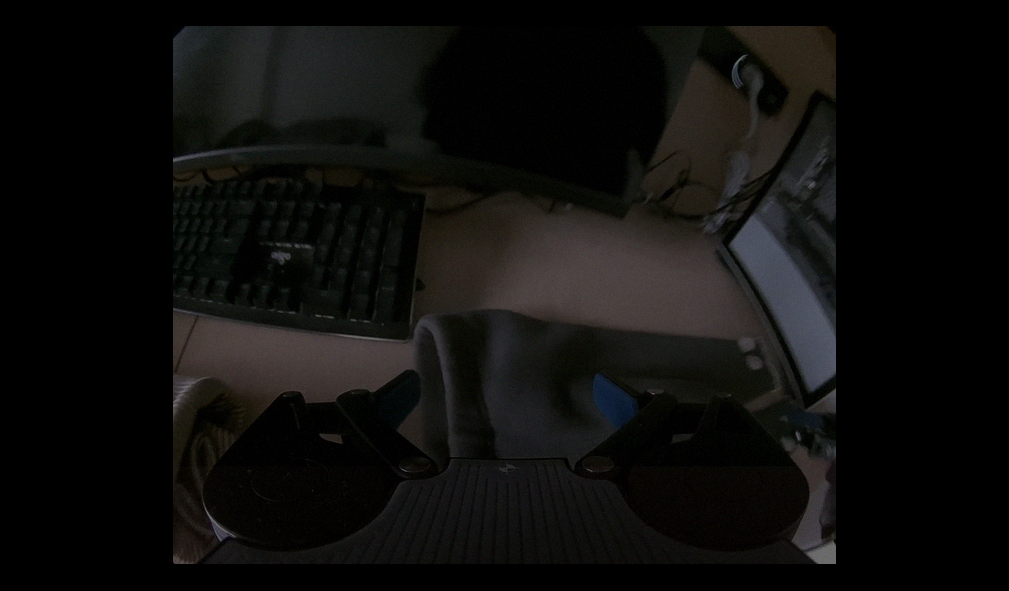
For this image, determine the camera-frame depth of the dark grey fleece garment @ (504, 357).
Approx. 0.221 m
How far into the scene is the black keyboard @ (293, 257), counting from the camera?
Approx. 0.202 m
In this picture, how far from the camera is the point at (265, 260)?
Approx. 0.193 m
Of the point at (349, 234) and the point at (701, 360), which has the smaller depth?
The point at (349, 234)
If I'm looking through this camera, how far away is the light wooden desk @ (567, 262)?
Approx. 0.347 m
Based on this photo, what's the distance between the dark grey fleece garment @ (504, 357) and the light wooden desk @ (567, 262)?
Approx. 0.166 m
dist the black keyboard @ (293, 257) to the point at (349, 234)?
Approx. 0.050 m
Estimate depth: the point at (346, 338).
Approx. 0.215 m
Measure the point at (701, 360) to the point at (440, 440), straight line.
Approx. 0.285 m
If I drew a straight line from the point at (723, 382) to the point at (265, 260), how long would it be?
Approx. 0.471 m
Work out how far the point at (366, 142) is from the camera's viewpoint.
Approx. 0.201 m
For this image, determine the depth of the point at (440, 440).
Approx. 0.188 m
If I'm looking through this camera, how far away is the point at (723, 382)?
Approx. 0.287 m
